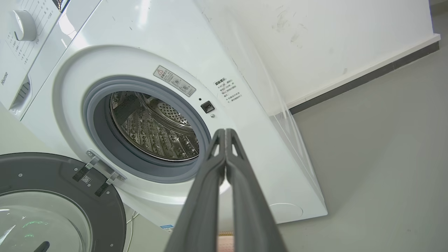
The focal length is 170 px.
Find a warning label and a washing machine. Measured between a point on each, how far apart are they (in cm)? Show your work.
Warning label: at (162, 72), depth ~ 32.9 cm
Washing machine: at (126, 83), depth ~ 35.1 cm
Gap across the image ~ 8.3 cm
Depth gap = 35.1 - 32.9 = 2.2 cm
Straight-line distance = sqrt(gap across the image**2 + depth gap**2) = sqrt(8.3**2 + 2.2**2) = 8.6 cm
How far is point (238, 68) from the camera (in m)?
0.286
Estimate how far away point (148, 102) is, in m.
0.858
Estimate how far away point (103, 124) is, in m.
0.486
